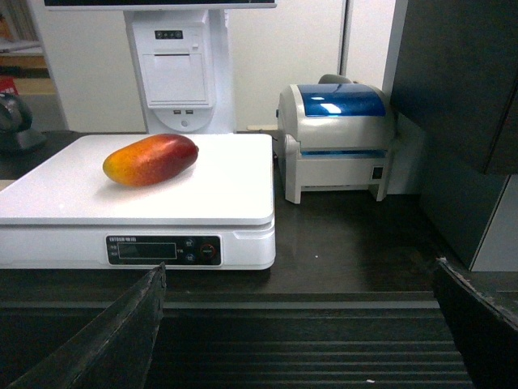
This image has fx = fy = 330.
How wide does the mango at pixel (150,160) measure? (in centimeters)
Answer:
5.8
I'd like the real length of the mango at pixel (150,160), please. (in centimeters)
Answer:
11.6
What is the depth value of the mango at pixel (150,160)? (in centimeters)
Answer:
40.4
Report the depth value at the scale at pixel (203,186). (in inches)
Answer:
16.8
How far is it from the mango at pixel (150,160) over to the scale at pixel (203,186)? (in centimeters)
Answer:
7.2
